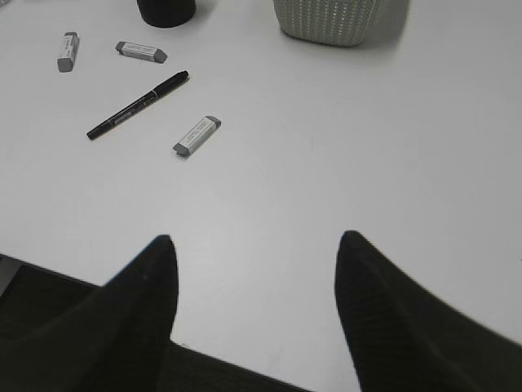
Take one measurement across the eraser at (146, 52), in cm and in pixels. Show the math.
True size: about 6.7 cm
Edges: (116, 46), (167, 57)
Size in pixels = sqrt((167 - 116)^2 + (57 - 46)^2) = 52 px
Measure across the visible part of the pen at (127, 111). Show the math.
True size: about 13.8 cm
Edges: (88, 137), (187, 73)
Size in pixels = sqrt((187 - 88)^2 + (137 - 73)^2) = 118 px
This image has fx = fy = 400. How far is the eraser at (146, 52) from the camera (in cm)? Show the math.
Distance from the camera = focal length * true size / size in pixels = 400 * 6.7 / 52 = 51.5 cm
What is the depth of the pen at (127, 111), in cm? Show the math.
Distance from the camera = focal length * true size / size in pixels = 400 * 13.8 / 118 = 46.8 cm
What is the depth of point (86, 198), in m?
0.40
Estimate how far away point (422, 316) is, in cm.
7.6
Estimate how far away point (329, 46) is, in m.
0.52
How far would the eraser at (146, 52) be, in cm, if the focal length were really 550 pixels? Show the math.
Distance from the camera = focal length * true size / size in pixels = 550 * 6.7 / 52 = 70.9 cm
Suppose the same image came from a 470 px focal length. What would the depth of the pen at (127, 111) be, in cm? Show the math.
Distance from the camera = focal length * true size / size in pixels = 470 * 13.8 / 118 = 55.0 cm
